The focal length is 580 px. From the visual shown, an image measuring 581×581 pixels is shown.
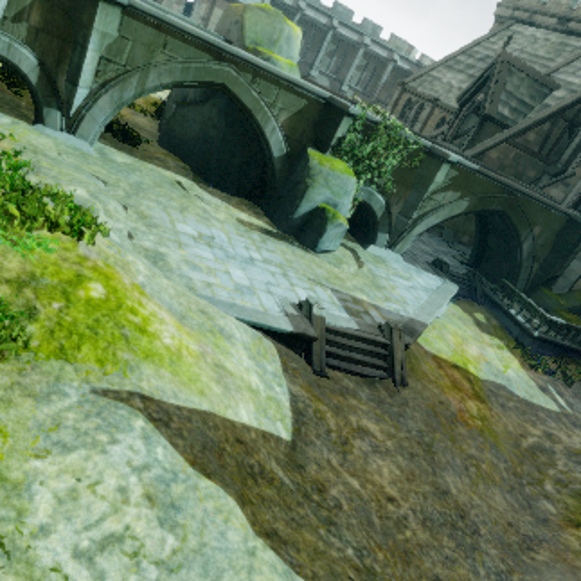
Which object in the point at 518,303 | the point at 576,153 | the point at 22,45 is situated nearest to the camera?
the point at 22,45

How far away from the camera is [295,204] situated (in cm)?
2273

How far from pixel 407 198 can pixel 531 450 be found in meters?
12.0

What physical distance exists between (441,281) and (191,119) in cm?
1339

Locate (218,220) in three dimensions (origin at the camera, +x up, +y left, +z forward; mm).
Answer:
(2349, 2622, 20786)

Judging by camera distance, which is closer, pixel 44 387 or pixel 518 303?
pixel 44 387

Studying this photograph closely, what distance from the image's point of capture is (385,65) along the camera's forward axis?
62270mm

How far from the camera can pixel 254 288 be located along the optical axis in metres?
16.8

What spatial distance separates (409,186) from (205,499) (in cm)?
2054

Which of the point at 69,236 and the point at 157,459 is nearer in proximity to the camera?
the point at 157,459

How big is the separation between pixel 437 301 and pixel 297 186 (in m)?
7.50

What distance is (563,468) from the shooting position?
19373 mm

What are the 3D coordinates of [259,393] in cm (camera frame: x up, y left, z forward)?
(-232, 71, 1248)

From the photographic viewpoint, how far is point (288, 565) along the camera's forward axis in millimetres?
8163

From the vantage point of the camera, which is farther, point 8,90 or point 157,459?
point 8,90

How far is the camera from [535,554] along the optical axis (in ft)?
45.0

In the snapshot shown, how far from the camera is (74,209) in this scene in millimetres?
12843

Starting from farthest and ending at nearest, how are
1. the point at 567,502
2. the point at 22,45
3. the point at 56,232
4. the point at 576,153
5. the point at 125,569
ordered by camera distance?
1. the point at 576,153
2. the point at 22,45
3. the point at 567,502
4. the point at 56,232
5. the point at 125,569

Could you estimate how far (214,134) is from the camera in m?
23.9

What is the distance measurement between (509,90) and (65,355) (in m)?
33.8

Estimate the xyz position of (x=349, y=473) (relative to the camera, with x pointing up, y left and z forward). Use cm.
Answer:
(-418, -131, 1263)

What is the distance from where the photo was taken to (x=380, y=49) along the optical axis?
61213mm

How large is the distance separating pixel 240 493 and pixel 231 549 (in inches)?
48.2
